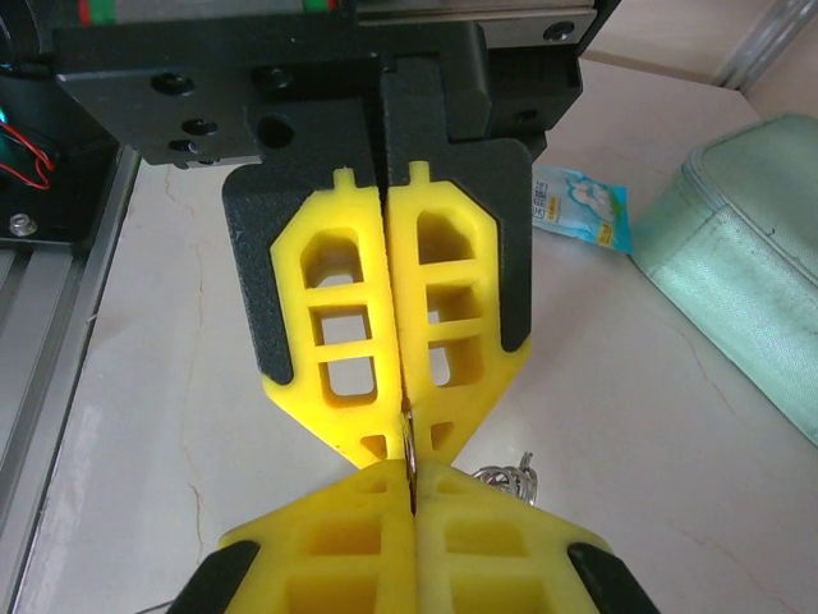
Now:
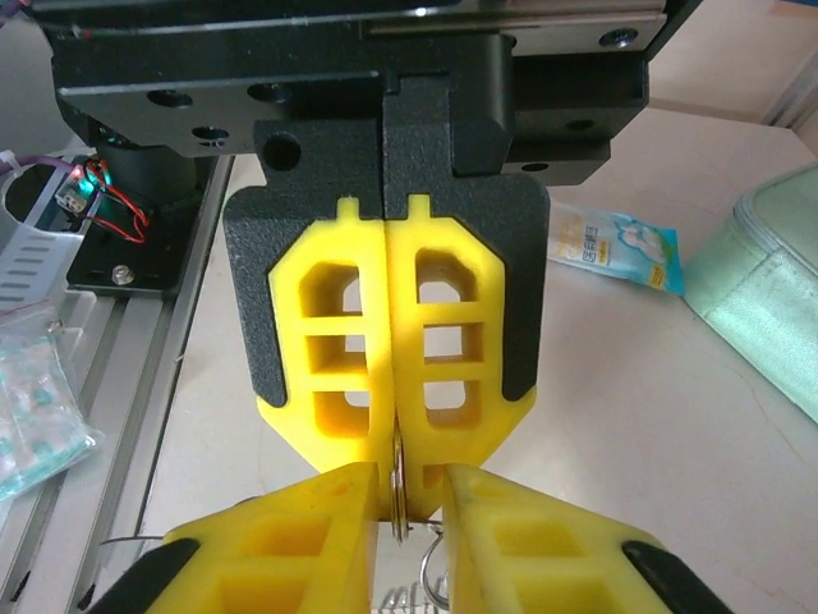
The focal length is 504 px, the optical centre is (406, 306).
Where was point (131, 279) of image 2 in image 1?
[33, 230]
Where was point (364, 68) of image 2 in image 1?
moved
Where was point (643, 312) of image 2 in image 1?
[591, 271]
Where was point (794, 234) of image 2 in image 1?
[739, 192]
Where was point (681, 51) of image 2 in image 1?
[638, 5]
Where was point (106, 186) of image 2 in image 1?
[2, 124]
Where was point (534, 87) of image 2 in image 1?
moved
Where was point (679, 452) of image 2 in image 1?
[621, 410]
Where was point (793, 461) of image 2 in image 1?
[726, 416]
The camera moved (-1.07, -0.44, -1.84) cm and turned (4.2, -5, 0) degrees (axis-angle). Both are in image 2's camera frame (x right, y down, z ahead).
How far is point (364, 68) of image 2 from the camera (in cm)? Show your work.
Match in image 1: it moved, so can't triangulate
Depth: about 7.7 cm
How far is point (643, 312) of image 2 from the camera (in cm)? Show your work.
Match in image 1: (591, 271)
Lens distortion: small
Without the rotation = (591, 271) rotated by (-4.2, 5, 0) degrees = (642, 307)
Shift in y = 307 - 312 = -5 px, too small to triangulate
Depth: about 40.9 cm
